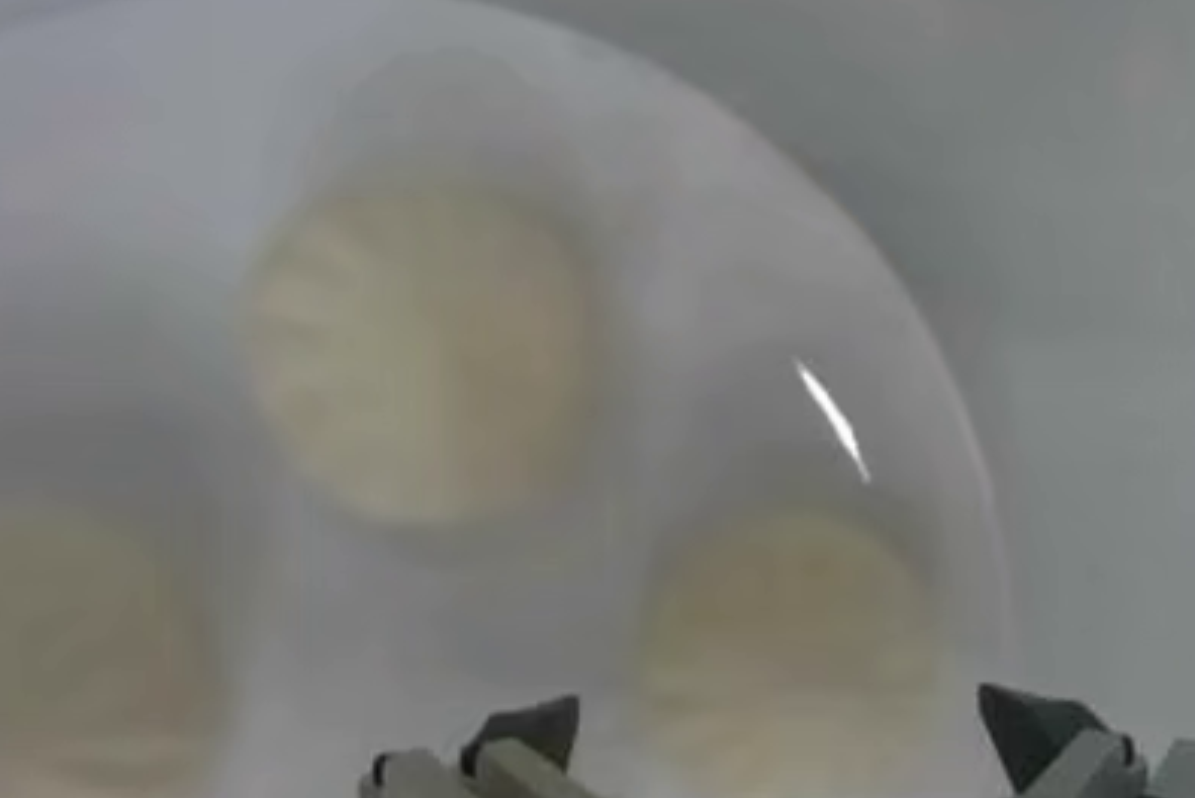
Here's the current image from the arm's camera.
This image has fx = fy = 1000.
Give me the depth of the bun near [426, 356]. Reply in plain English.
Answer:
I'd estimate 24.2 cm.
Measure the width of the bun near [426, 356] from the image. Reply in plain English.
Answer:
Looks like 8.1 cm.
